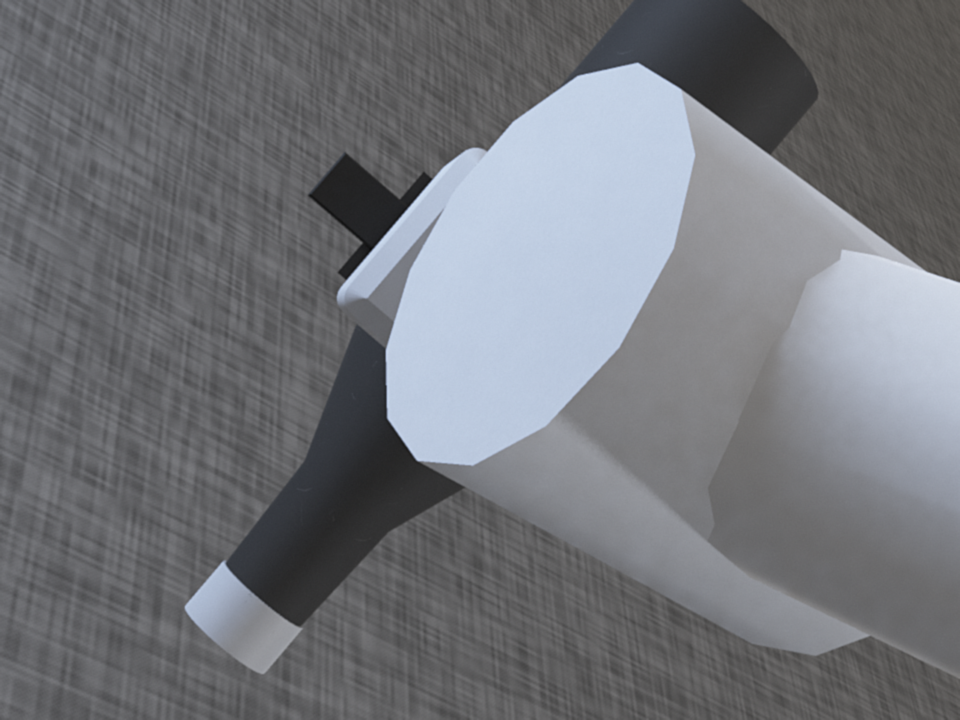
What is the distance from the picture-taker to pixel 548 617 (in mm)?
1031

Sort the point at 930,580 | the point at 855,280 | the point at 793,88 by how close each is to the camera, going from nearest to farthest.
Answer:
the point at 930,580 → the point at 855,280 → the point at 793,88

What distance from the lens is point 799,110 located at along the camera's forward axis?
20.90 inches

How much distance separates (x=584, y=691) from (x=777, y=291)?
0.799m

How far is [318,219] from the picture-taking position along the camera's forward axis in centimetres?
111.2

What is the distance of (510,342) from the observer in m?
0.247

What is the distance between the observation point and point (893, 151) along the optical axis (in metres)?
2.006

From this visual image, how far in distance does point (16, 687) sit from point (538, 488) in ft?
1.803

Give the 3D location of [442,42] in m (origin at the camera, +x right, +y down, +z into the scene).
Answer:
(-0.028, -0.237, 1.380)

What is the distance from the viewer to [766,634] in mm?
272

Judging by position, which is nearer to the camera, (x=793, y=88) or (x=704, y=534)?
(x=704, y=534)

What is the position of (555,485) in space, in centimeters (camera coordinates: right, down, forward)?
(1.0, 1.6, 24.2)

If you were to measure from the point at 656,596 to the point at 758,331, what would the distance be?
903 mm

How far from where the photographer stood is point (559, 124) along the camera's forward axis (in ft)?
0.866

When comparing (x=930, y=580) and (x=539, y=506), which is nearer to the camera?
(x=930, y=580)

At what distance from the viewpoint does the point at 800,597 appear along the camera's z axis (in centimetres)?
24.8

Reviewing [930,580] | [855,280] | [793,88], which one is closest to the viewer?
[930,580]

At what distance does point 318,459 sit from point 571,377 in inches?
11.73

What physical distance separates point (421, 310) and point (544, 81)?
3.994 feet

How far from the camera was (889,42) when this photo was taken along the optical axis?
2.263m

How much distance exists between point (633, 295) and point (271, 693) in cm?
64.4

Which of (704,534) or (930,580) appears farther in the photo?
(704,534)

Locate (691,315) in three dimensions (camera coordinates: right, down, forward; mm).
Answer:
(26, -6, 230)
